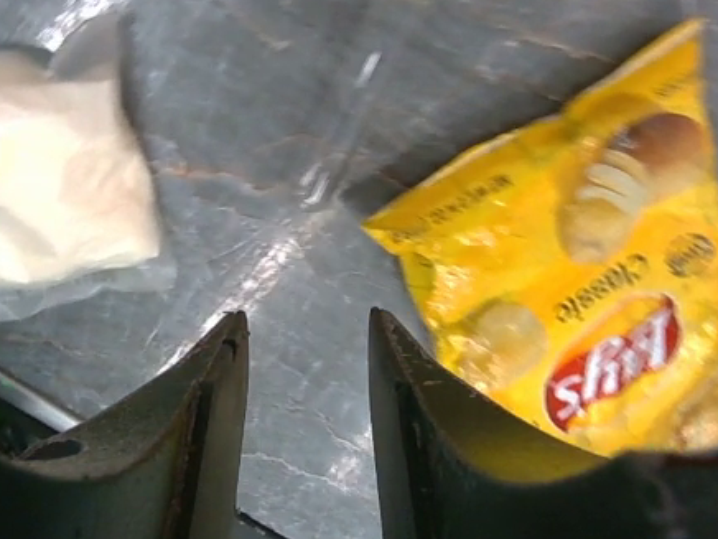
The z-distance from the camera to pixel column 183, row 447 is 3 inches.
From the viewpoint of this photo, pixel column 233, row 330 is 5 inches away.
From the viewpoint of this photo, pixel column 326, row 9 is 10 inches away.
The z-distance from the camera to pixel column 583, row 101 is 11 inches.
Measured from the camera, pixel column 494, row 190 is 11 inches away.
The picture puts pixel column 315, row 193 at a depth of 11 inches.
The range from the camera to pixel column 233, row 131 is 11 inches.
